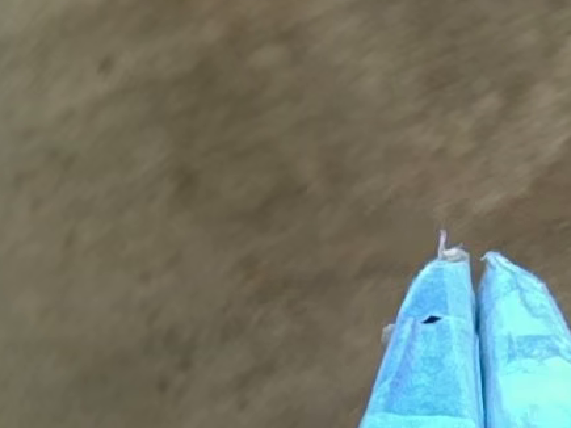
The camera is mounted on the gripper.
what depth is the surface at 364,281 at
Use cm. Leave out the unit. 54.5
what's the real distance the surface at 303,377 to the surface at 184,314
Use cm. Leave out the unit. 8.7
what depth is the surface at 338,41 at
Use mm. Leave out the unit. 552
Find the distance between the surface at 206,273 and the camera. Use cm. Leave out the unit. 55.8
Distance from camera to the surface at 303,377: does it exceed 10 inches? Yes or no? yes
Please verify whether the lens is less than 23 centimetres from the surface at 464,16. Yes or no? no
